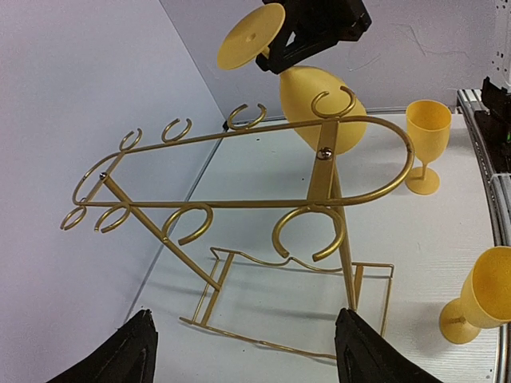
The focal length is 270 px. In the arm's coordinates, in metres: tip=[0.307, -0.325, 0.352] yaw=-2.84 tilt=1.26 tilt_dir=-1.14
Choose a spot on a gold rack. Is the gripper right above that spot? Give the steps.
Gold rack: at (325, 199)
Going straight down, the gripper lands at: (336, 378)
Error right in the picture ≈ 0.038 m (measured parallel to the ground, though from here the point appears left of the landing spot)
Error up in the picture ≈ 0.062 m
Picture right, in the arm's axes = (cos(yaw), sin(yaw)) = (cos(-2.84), sin(-2.84)) = (-0.955, -0.297)
Picture up, in the arm's axes = (-sin(yaw), cos(yaw)) = (0.297, -0.955)
Move = error right × picture right + error up × picture up = 0.038 × (-0.955, -0.297) + 0.062 × (0.297, -0.955) = (-0.018, -0.070) m
Goal = tip + move = (0.307, -0.325) + (-0.018, -0.070) = (0.289, -0.395) m
Length of the move = √((-0.018)² + (-0.070)²) = 0.072 m
Lined up (within 0.02 m)? 0.072 ≥ 0.02, so no
